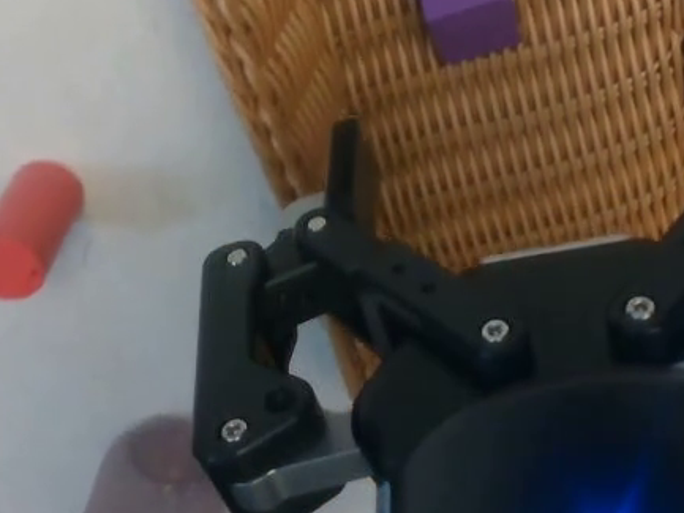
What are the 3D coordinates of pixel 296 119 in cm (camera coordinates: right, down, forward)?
(-1.6, -4.8, 33.9)

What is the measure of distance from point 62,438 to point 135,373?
0.06m

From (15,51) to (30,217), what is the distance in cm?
6.6

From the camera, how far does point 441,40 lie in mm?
347

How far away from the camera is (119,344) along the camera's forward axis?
0.47 metres

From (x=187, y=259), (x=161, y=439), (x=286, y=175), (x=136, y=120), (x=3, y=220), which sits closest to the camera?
(x=286, y=175)

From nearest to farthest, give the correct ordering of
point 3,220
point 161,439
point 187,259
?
point 3,220 < point 187,259 < point 161,439

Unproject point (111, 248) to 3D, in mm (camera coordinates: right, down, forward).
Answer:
(-103, -4, 436)

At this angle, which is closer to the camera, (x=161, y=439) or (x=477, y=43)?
(x=477, y=43)

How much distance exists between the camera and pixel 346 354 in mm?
377

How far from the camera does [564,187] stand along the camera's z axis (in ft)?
1.31

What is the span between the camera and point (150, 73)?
38.9cm

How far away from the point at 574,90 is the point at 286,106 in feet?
0.40

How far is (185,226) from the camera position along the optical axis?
429mm

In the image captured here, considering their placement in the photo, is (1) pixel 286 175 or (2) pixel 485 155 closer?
(1) pixel 286 175

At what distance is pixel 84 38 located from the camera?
38.2 centimetres

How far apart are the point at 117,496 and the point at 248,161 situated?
0.546ft

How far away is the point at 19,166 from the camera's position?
41.4cm

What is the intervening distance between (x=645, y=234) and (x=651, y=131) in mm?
50

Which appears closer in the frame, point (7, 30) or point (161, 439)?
point (7, 30)

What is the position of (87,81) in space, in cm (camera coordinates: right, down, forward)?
(-10.1, -7.0, 39.1)

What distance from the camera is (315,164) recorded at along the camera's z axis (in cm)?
34.8

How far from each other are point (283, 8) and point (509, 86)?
9.6cm
